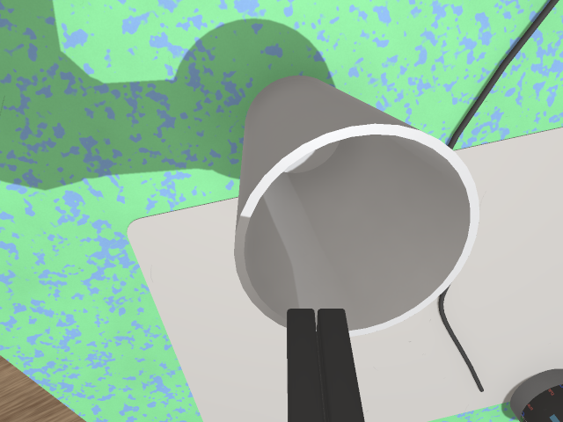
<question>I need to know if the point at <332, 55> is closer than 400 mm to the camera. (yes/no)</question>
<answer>Yes</answer>
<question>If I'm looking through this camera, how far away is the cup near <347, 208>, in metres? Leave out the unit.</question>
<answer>0.210</answer>
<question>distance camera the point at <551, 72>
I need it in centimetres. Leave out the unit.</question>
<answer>24.4</answer>
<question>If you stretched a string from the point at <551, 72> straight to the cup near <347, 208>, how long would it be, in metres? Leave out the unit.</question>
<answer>0.143</answer>
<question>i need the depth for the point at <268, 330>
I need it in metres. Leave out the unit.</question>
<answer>0.305</answer>
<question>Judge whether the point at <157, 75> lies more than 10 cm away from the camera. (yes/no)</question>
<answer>Yes</answer>
